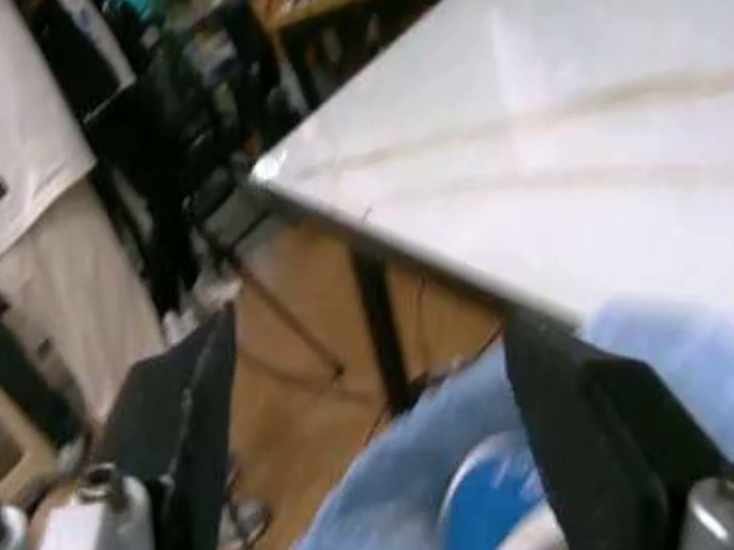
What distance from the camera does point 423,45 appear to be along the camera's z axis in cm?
83.9

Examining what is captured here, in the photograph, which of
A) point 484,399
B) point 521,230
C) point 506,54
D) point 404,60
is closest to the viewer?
point 484,399

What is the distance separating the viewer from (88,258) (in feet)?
3.95

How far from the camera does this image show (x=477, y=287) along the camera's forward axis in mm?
405

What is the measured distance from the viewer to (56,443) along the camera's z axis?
213.0 centimetres

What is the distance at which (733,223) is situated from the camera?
1.051 ft

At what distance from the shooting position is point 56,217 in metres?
1.16

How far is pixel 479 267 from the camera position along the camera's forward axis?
1.335ft

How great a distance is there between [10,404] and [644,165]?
2212 millimetres

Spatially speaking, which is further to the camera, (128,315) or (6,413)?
(6,413)

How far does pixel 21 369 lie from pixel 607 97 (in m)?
2.14

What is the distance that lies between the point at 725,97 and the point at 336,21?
164.3cm

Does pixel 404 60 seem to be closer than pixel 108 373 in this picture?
Yes

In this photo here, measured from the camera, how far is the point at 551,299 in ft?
1.14

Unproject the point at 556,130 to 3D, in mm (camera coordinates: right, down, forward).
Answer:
(144, -82, 484)

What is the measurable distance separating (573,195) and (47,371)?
7.235 feet

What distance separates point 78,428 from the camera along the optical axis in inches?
85.50

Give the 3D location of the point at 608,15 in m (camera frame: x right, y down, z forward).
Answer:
(0.221, -0.178, 0.590)

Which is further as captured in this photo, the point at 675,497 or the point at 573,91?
the point at 573,91

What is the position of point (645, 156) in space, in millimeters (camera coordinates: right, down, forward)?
(174, -55, 400)

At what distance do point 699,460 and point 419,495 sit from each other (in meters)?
0.20

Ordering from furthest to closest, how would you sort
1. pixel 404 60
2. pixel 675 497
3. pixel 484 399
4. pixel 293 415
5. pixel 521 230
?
pixel 293 415 → pixel 404 60 → pixel 521 230 → pixel 484 399 → pixel 675 497

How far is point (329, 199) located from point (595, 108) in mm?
262
